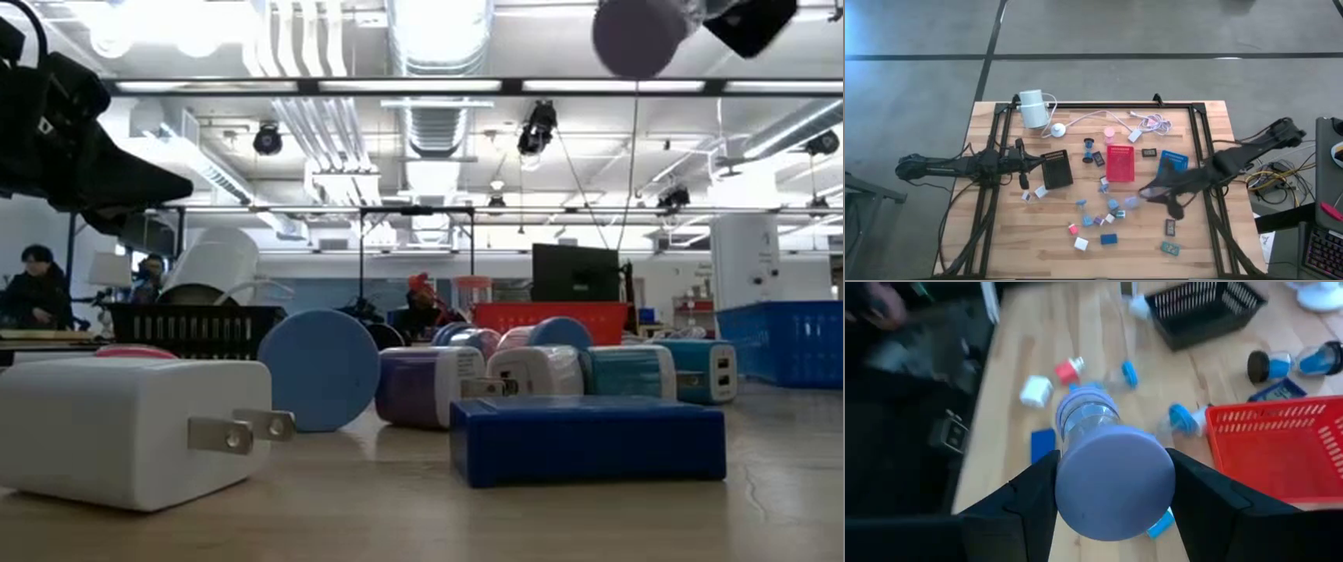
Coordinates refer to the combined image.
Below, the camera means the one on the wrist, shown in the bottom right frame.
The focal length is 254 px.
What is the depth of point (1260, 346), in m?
0.399
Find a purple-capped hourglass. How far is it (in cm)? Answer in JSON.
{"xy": [1105, 468], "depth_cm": 8.7}
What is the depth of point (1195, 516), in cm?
7.9
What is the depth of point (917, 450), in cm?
41.0
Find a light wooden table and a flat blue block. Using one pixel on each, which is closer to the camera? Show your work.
Light wooden table: at (1032, 335), depth ≈ 52.3 cm
Flat blue block: at (1042, 444), depth ≈ 36.6 cm
Depths: 36.6 < 52.3
Answer: flat blue block
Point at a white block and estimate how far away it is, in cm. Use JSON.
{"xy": [1034, 392], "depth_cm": 40.7}
